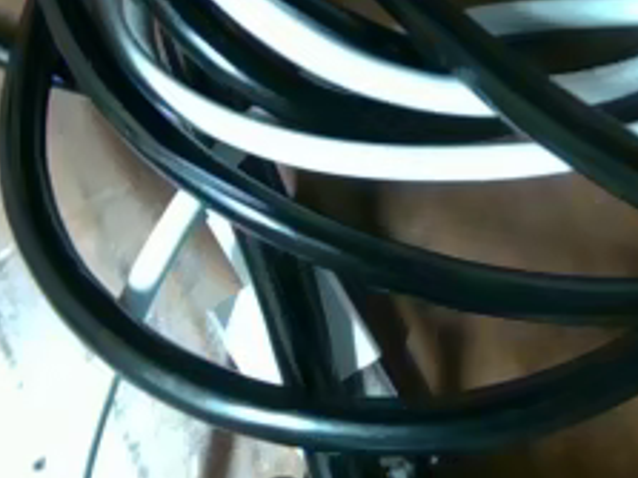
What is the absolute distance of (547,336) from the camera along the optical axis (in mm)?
101

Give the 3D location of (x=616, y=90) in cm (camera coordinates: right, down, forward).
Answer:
(2.7, -1.4, 8.5)

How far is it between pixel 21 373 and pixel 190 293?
0.022m

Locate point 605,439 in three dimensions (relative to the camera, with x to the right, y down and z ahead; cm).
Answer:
(3.1, 2.2, 10.0)

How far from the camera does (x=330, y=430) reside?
0.270 feet

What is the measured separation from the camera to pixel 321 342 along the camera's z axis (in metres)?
0.097

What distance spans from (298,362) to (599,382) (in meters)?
0.030

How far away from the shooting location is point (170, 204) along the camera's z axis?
0.333 ft

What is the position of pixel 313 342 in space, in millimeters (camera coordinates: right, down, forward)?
(-1, 11, 97)

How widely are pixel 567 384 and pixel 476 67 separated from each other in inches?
1.15

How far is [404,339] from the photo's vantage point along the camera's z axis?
10.3cm

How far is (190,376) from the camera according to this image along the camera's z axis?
0.085 m

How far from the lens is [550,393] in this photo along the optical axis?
0.082 meters

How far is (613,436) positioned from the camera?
99mm

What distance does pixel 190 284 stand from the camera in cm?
10.5
